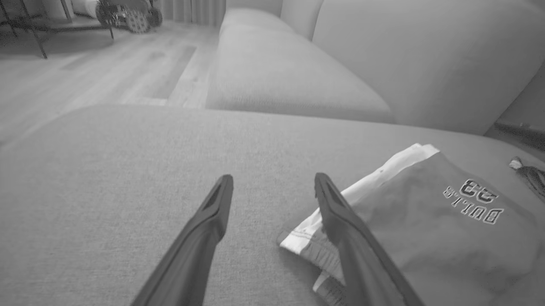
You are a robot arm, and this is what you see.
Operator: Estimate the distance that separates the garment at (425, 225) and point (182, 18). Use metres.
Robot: Estimated: 3.741 meters.
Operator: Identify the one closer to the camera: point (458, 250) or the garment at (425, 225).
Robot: Point (458, 250) is closest.
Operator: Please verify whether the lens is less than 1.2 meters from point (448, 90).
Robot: Yes
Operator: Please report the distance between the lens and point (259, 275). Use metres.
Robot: I'd say 0.168 meters.
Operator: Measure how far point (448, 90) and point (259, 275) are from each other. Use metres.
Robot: 0.690 meters
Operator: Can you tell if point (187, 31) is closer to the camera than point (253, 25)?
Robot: No
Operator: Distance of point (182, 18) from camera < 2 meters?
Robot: No
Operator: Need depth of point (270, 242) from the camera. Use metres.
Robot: It's about 0.189 meters away.
